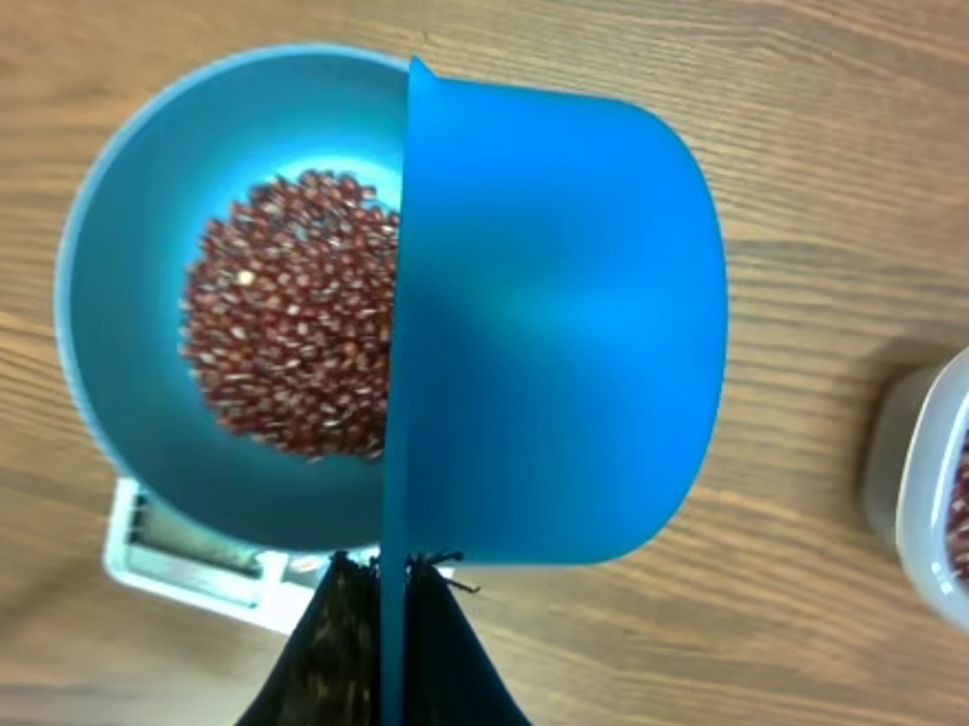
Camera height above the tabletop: 33.5 cm
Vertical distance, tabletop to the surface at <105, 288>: 8.5 cm
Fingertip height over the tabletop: 24.1 cm
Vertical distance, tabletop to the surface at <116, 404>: 9.0 cm
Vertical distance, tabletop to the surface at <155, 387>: 6.9 cm
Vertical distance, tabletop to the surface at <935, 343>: 0.0 cm
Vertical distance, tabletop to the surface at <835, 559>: 0.0 cm
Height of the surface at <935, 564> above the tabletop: 7.4 cm
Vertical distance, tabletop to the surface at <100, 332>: 8.9 cm
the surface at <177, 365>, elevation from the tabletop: 5.6 cm
